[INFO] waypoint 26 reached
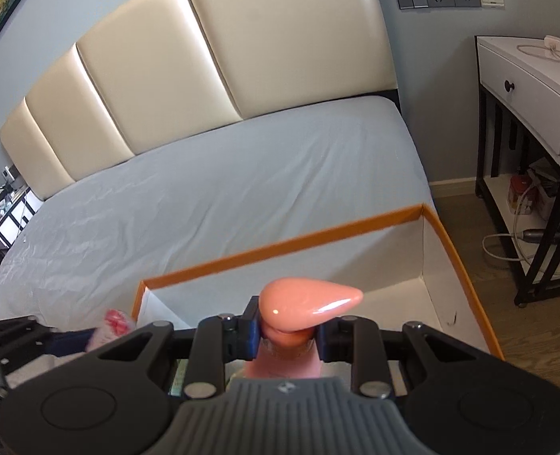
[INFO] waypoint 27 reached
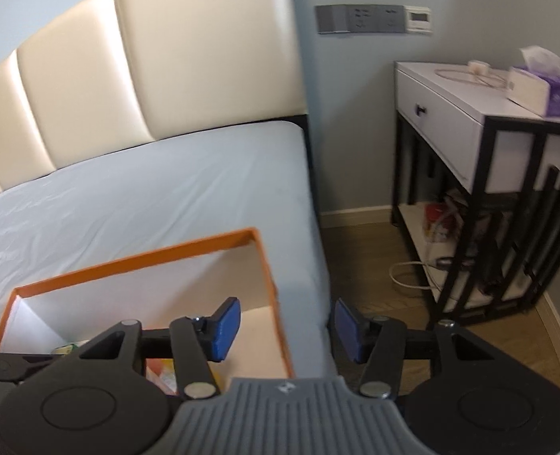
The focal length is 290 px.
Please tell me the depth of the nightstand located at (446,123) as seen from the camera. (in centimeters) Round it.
About 49 centimetres from the camera.
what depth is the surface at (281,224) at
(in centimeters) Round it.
Maybe 44 centimetres.
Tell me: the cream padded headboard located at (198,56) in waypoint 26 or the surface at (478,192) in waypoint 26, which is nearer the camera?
I'd say the cream padded headboard located at (198,56) in waypoint 26.
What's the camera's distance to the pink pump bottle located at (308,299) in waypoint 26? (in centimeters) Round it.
Depth: 10 centimetres.
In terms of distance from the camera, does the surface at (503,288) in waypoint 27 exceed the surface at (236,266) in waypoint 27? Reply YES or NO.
YES
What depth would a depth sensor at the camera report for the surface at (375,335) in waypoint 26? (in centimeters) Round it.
It's roughly 8 centimetres from the lens.
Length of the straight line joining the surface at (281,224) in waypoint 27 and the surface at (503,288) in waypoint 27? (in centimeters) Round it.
Straight line: 63 centimetres.
